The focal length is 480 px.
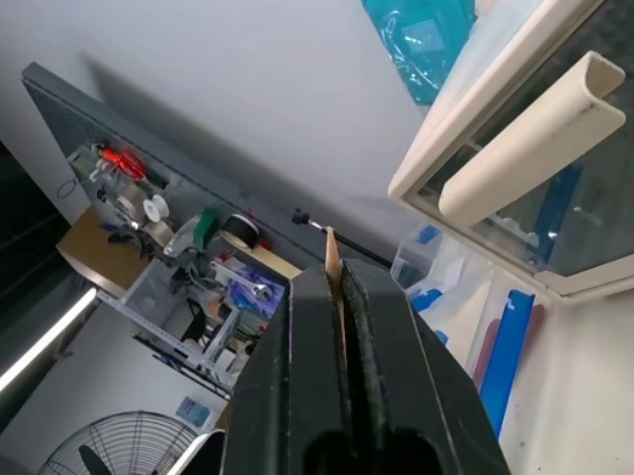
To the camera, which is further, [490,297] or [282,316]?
[490,297]

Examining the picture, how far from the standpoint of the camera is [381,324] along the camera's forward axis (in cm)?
7.0

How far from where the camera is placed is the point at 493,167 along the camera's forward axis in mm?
244

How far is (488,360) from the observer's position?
0.364 metres

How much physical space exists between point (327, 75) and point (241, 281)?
0.629m

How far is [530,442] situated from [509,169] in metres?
0.232

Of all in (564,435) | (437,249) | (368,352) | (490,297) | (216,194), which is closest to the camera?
(368,352)

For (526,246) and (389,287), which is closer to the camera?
(389,287)

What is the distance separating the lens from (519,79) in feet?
0.818

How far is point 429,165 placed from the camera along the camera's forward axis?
1.124 ft

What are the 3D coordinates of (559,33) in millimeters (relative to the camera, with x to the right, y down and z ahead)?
(111, -94, 220)

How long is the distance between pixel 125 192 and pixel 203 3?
0.617m

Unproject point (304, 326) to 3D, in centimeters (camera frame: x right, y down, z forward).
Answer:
(-0.2, 1.3, 6.9)

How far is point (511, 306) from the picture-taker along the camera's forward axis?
14.84 inches

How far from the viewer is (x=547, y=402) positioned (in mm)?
368

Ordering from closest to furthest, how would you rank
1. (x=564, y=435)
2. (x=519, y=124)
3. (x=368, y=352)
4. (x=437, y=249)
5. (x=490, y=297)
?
1. (x=368, y=352)
2. (x=519, y=124)
3. (x=564, y=435)
4. (x=490, y=297)
5. (x=437, y=249)

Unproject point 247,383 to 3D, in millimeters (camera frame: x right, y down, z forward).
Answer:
(-10, 20, 65)

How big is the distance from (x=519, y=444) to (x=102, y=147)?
1174 mm

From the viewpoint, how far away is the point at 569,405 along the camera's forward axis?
0.344 metres

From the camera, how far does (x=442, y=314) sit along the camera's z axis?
0.601 m

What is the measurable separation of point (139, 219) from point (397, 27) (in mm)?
964

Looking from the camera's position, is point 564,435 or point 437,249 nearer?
point 564,435
